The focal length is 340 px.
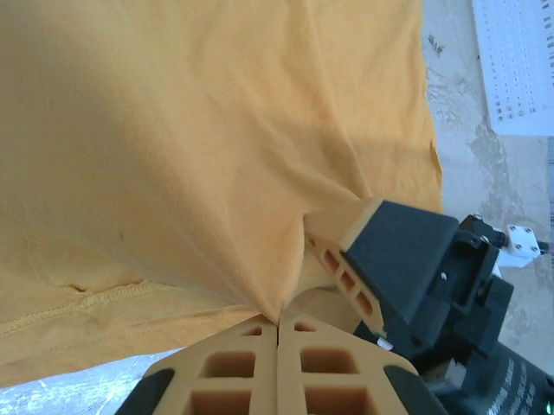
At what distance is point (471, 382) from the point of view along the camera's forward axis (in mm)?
135

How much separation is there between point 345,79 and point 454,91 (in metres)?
0.191

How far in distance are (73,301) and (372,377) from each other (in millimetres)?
194

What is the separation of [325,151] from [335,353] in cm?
24.1

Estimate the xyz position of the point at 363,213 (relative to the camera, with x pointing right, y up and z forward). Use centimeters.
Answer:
(4.0, -0.4, 14.9)

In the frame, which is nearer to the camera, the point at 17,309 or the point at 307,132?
the point at 17,309

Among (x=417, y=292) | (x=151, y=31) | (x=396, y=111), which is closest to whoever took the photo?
(x=417, y=292)

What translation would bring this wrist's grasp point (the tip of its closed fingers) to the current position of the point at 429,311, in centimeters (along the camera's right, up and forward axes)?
(6.2, -0.8, 4.0)

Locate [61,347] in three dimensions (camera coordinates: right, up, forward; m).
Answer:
(-0.122, -0.082, 0.193)

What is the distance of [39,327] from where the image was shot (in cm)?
18.7

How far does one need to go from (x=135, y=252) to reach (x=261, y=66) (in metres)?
0.178

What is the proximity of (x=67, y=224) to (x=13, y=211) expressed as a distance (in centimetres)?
3.2

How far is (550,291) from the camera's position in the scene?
1.758 feet

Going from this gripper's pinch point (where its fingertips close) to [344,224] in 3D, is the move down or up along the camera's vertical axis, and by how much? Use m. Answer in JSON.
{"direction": "up", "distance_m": 0.026}

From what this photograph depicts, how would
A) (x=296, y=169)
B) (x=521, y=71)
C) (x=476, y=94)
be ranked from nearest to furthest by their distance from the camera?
(x=296, y=169) < (x=521, y=71) < (x=476, y=94)

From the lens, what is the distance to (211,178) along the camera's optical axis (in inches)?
9.46

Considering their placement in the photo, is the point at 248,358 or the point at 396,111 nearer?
the point at 248,358

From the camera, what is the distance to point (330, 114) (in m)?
0.297

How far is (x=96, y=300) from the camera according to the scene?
202 millimetres

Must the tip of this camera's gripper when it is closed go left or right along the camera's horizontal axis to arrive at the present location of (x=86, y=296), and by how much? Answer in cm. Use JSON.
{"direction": "left", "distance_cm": 11.3}

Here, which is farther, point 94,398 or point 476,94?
point 476,94

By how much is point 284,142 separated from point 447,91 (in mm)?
268

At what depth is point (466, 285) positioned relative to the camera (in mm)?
144

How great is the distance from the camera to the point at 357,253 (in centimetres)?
13.9

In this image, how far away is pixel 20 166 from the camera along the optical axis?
180 millimetres

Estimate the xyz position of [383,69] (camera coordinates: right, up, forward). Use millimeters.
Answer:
(116, 143, 354)

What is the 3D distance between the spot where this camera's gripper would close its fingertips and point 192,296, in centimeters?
15.1
